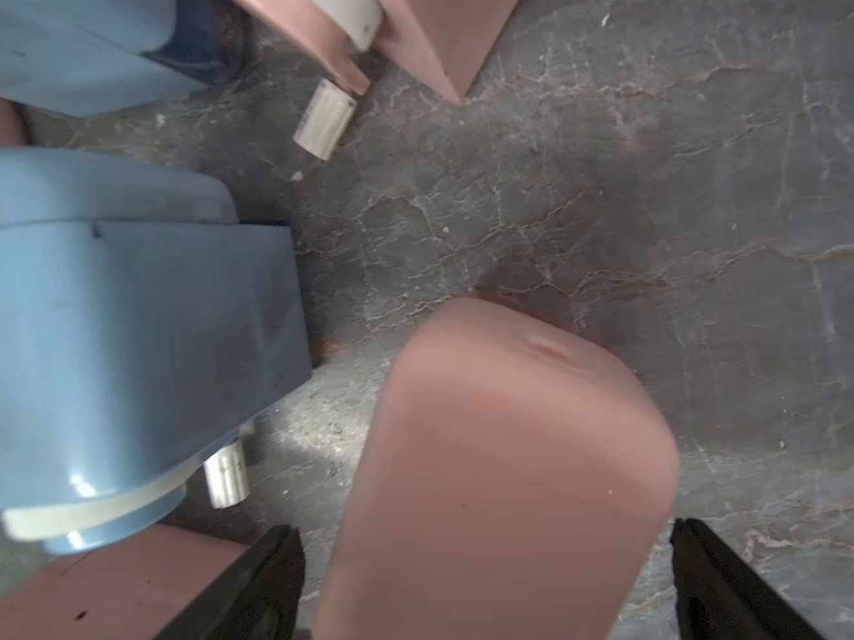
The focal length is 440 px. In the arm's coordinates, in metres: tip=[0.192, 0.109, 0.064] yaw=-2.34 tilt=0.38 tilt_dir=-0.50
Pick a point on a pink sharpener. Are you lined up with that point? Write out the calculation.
Pink sharpener: pixel (507, 488)
Spot straight below the gripper: (484, 559)
Error right in the picture ≈ 0.006 m
Error up in the picture ≈ 0.023 m
Picture right, in the arm's axes = (cos(yaw), sin(yaw)) = (cos(-2.34), sin(-2.34)) = (-0.696, -0.718)
Picture up, in the arm's axes = (-sin(yaw), cos(yaw)) = (0.718, -0.696)
Move = error right × picture right + error up × picture up = 0.006 × (-0.696, -0.718) + 0.023 × (0.718, -0.696) = (0.012, -0.020) m
New position = tip + move = (0.192, 0.109) + (0.012, -0.020) = (0.204, 0.089) m
Length of the move = √(0.012² + (-0.020)²) = 0.023 m
Lined up (within 0.02 m)? 0.023 ≥ 0.02, so no
